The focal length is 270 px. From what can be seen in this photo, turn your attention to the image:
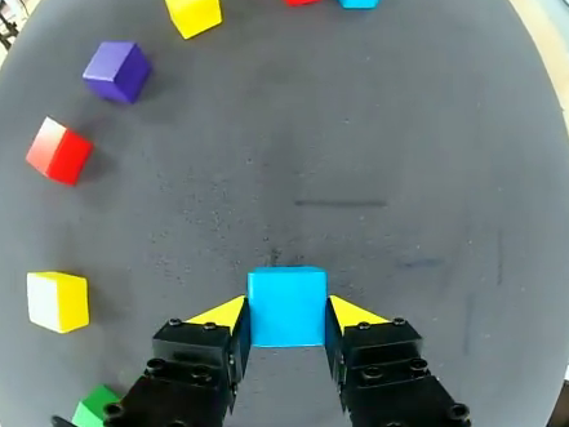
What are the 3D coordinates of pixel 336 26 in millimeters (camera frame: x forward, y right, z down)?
(165, 37, -139)

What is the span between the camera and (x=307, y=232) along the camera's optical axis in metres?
0.15

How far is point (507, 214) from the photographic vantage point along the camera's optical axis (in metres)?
0.16

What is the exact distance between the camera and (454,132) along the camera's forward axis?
0.16 meters

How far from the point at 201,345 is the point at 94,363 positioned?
0.13m

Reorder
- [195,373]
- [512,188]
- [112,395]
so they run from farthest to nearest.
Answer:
[512,188]
[112,395]
[195,373]

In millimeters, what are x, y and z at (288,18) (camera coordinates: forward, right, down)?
(164, 1, -143)

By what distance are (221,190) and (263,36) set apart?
11.2 cm

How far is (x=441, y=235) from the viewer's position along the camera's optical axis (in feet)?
0.49

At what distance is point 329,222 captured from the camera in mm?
148

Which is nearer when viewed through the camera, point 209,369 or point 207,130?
point 209,369

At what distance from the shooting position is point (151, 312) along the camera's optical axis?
13.5cm

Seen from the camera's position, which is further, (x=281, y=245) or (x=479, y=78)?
(x=479, y=78)

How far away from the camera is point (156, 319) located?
5.31 inches

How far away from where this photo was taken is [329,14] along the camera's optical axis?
167 millimetres

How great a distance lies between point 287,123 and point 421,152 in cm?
8.8

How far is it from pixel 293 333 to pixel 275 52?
0.17 m

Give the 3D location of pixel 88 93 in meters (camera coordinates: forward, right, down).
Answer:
(0.148, -0.146, -0.085)

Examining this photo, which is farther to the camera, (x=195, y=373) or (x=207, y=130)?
(x=207, y=130)

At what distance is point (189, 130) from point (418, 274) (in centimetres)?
16.1

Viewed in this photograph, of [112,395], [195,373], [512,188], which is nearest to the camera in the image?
[195,373]

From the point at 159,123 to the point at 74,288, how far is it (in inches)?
4.44

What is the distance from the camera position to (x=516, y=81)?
6.94 inches
